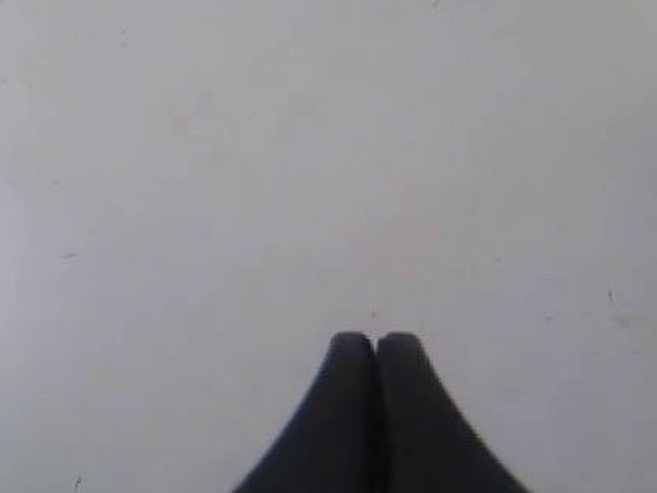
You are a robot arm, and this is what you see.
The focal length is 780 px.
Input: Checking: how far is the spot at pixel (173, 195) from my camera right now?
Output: ~51.7 cm
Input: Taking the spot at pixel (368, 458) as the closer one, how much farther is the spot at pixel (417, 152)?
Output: ~41.6 cm
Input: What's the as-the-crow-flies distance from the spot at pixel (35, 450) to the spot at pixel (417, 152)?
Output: ~27.7 cm
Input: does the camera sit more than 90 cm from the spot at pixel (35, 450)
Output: No
